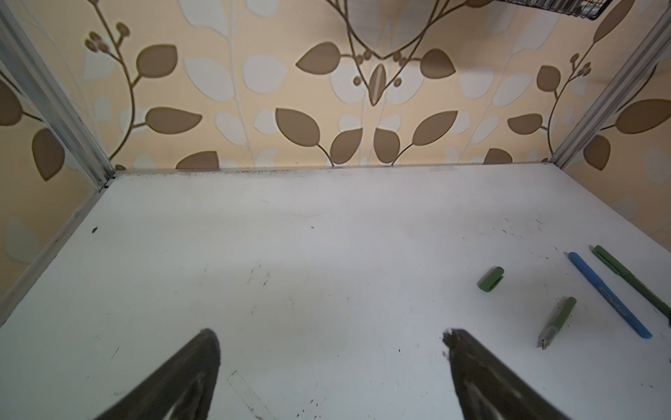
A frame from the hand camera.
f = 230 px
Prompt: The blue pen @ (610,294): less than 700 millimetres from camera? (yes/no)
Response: Yes

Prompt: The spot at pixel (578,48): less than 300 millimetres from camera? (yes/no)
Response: No

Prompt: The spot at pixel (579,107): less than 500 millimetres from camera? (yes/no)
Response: No

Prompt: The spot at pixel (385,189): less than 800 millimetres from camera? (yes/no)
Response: Yes

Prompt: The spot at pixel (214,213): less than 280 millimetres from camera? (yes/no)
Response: No

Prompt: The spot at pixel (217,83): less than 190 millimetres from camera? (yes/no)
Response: No

